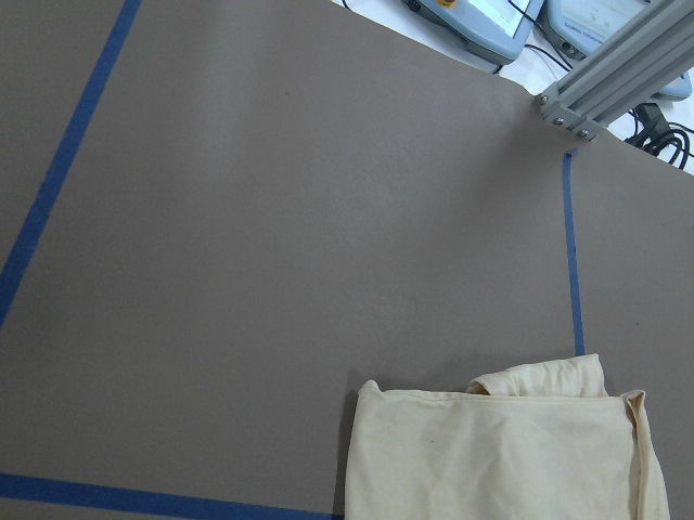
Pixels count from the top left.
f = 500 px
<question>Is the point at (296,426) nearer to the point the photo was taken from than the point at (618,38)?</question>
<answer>yes</answer>
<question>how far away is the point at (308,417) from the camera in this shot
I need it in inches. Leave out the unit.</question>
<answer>11.8</answer>
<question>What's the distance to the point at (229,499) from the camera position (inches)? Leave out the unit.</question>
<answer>10.5</answer>
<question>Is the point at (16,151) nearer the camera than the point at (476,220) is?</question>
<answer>yes</answer>
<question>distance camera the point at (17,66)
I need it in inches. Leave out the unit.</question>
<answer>11.9</answer>
